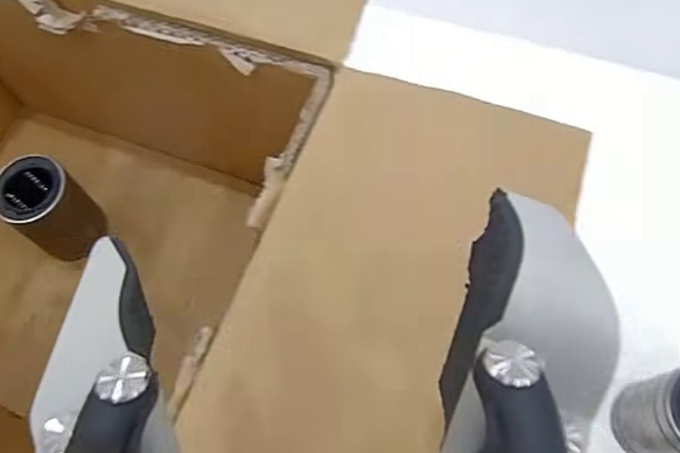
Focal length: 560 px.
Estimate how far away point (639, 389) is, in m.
0.323
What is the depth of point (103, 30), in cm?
31.5
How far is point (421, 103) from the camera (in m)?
0.256
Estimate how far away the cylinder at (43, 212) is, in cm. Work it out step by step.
True size ≈ 4.6 cm
Endpoints: (25, 235), (72, 178)
Apparent size = √((72 − 25)² + (235 − 178)²) = 74 px
Depth = focal length × true size ÷ apparent size = 560 × 4.6 ÷ 74 = 34.8 cm
